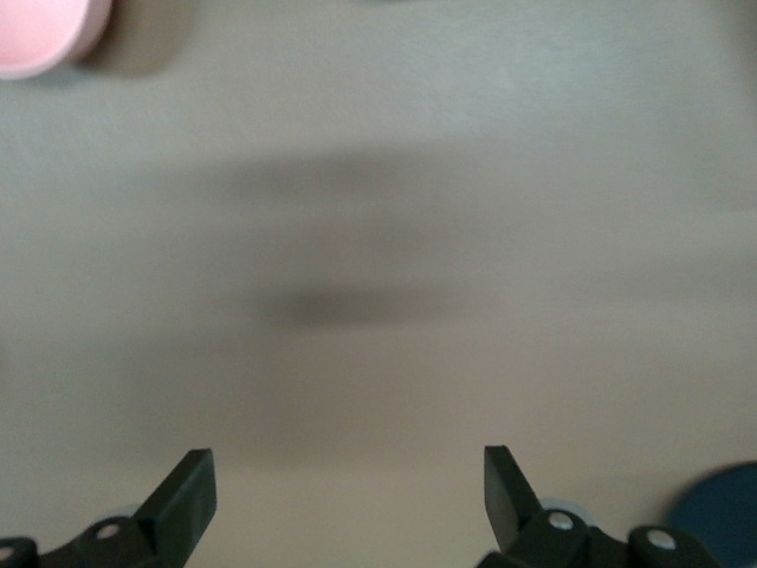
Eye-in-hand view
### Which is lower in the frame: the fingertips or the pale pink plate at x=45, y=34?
The fingertips

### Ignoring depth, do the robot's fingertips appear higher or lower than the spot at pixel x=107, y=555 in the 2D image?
Higher

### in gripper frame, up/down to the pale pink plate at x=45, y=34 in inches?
Up: 8.4 inches

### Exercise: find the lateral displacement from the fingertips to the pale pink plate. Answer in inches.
Left: 8.7 inches

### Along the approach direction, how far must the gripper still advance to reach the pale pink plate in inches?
7.0 inches

